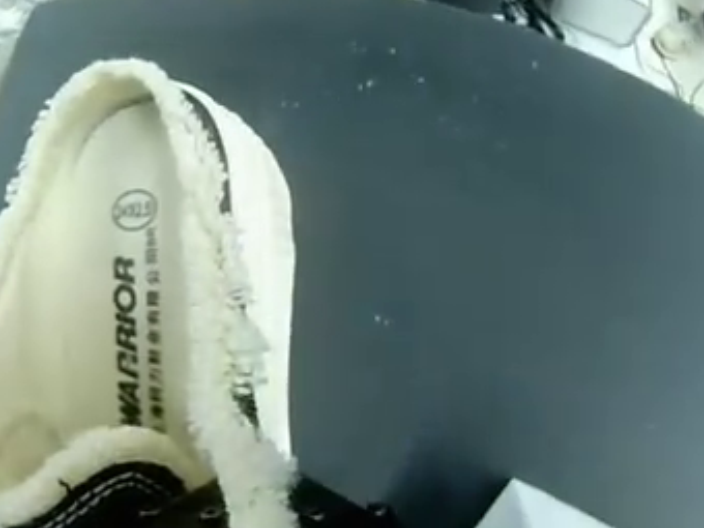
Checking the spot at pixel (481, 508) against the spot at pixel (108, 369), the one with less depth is the spot at pixel (108, 369).
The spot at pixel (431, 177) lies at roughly 346 millimetres from the camera.
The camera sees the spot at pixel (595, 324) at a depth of 317 millimetres.
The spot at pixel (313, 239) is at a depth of 363 millimetres.
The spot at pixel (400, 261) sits 350 millimetres from the camera.
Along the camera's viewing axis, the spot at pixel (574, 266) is 322 millimetres out.
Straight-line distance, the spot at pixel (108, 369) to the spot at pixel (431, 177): 291 millimetres.
